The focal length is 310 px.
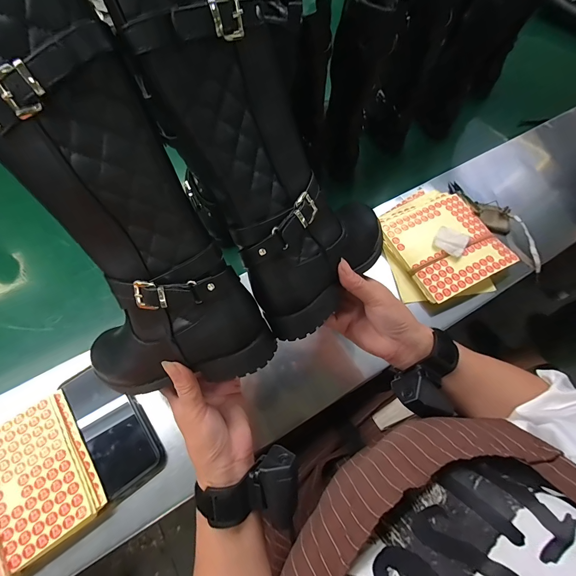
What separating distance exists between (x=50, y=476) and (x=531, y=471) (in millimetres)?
478

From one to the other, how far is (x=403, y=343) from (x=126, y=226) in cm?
28.0

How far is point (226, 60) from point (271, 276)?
0.160 metres

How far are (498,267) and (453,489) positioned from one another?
1.282 feet

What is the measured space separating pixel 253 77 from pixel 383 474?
1.060ft

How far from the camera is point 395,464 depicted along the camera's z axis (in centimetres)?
25.1

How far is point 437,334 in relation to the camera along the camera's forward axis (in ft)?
1.099

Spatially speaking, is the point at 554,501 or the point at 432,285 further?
the point at 432,285

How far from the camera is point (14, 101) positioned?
0.600ft

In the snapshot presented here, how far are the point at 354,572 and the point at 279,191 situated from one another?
28.4cm

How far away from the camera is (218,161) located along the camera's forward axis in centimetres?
22.8

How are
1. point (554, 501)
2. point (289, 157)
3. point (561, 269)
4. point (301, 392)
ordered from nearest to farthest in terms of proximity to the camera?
point (554, 501) < point (289, 157) < point (301, 392) < point (561, 269)

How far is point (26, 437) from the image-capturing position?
0.380m

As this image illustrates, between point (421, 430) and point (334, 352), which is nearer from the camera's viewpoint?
point (421, 430)

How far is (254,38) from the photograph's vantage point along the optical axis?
22.4 cm

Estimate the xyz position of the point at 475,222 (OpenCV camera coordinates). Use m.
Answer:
(0.323, -0.113, 0.535)

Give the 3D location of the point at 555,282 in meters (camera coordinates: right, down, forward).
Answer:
(1.174, -0.023, 1.364)

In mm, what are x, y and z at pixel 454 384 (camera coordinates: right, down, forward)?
(182, 105, 340)

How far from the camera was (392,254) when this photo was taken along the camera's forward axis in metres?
0.518

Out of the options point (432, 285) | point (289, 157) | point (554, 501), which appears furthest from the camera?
point (432, 285)

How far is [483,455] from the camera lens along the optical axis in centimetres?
22.1

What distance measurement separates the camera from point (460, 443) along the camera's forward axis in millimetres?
239

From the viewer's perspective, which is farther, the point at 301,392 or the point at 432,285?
the point at 301,392
